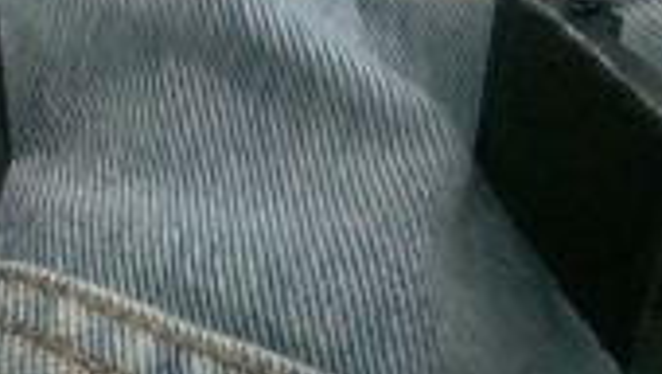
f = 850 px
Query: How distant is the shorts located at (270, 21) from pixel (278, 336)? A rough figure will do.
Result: 3 centimeters
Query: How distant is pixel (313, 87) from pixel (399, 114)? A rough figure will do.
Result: 1 centimeter
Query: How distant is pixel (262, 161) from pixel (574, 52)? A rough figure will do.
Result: 3 centimeters
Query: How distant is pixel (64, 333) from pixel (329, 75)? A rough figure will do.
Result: 4 centimeters
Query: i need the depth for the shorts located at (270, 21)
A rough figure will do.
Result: 10 centimeters
